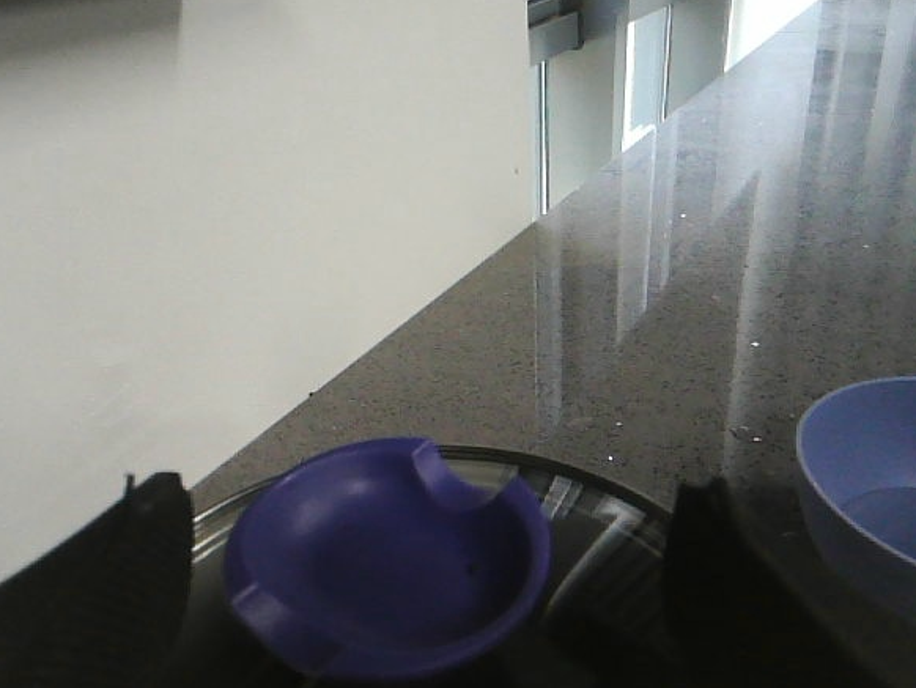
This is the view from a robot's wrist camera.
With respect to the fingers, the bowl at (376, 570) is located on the left.
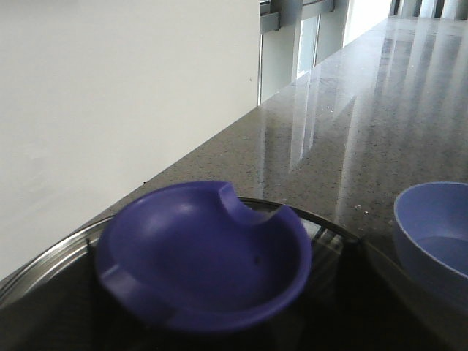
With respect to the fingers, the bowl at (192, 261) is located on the left.
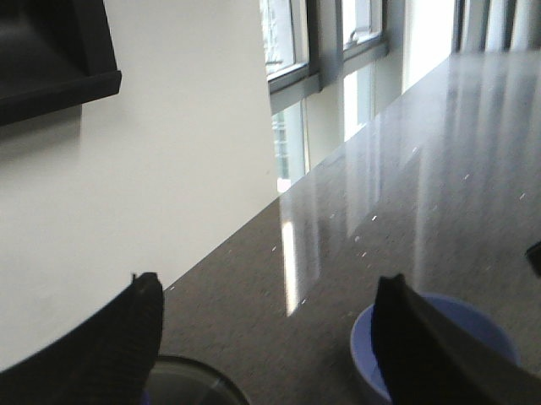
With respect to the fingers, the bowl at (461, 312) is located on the right.
